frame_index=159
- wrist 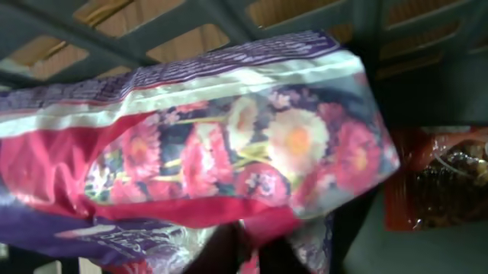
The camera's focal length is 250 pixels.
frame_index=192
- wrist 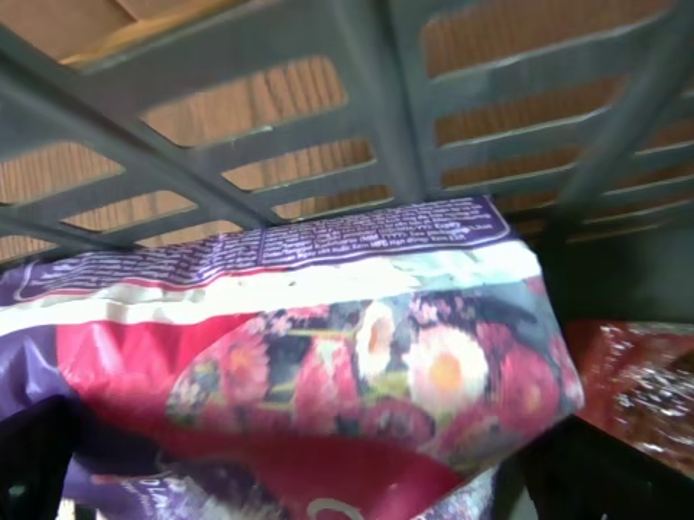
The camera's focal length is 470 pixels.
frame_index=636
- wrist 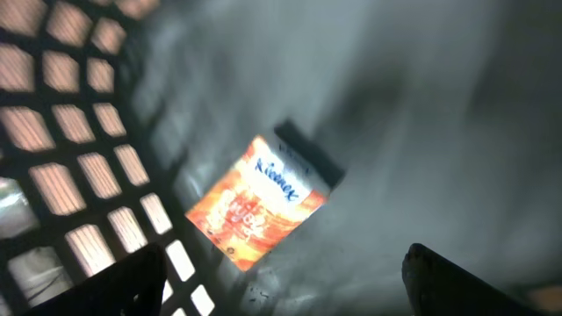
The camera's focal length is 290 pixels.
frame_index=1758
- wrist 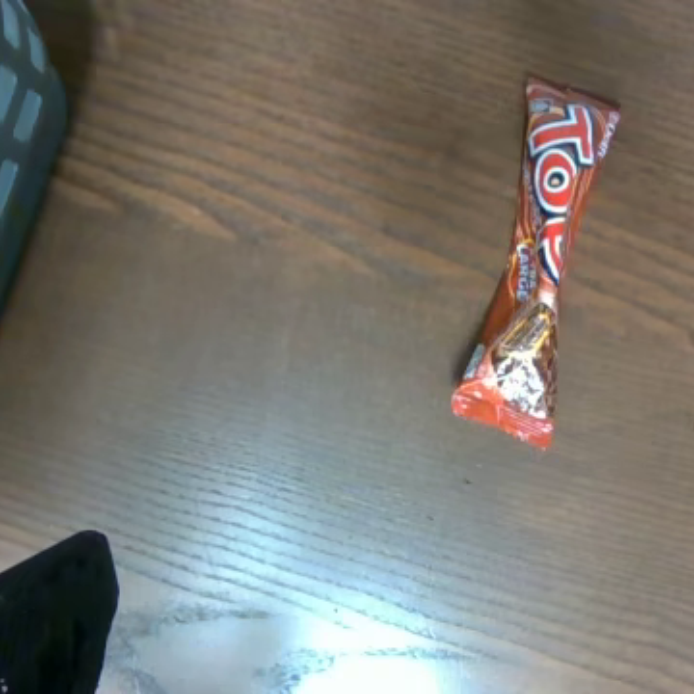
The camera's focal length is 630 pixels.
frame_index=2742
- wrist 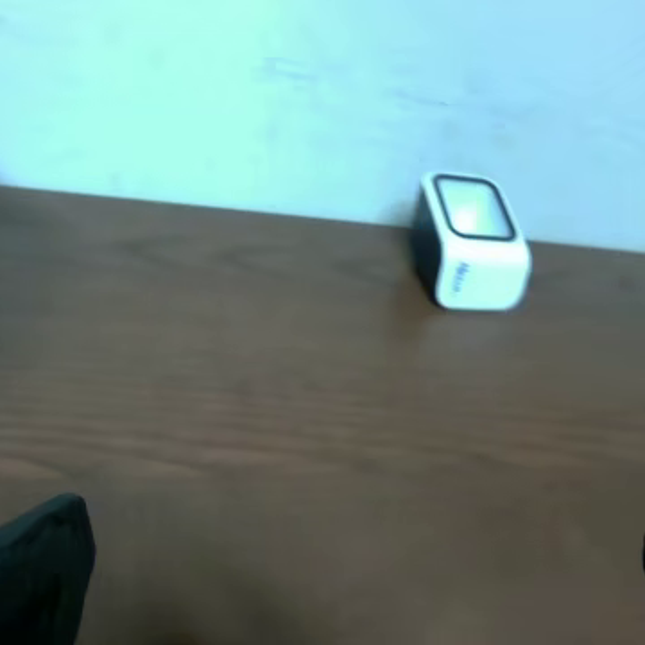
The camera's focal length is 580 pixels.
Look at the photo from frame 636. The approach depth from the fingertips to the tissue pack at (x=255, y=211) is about 65mm.
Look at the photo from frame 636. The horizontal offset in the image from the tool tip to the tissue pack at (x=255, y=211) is 15mm to the left.
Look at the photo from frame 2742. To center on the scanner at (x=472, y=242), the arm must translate right.
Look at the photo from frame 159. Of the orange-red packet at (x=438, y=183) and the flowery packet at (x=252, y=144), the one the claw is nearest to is the flowery packet.
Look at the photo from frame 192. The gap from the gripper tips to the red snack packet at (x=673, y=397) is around 121mm.
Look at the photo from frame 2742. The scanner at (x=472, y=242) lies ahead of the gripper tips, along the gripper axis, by 424mm.
